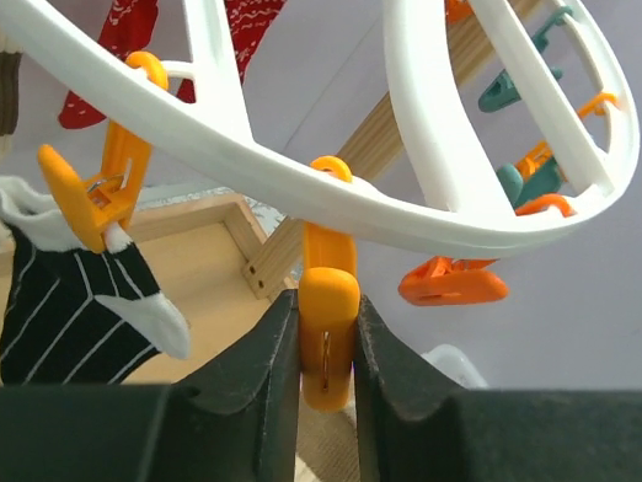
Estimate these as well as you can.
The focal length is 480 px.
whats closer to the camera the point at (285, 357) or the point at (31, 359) The point at (285, 357)
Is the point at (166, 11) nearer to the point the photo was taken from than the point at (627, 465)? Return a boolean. False
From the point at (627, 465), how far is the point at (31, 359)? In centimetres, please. 26.0 cm
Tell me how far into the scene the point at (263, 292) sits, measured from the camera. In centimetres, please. 63.2 cm
